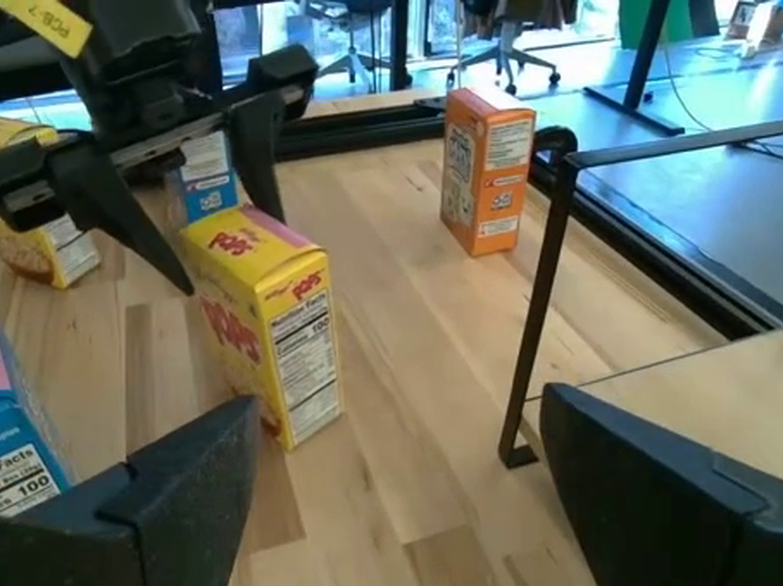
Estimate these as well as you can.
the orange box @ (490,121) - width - 71 millimetres
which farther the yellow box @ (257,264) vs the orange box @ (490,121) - The orange box
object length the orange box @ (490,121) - 130 millimetres
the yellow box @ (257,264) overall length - 137 millimetres
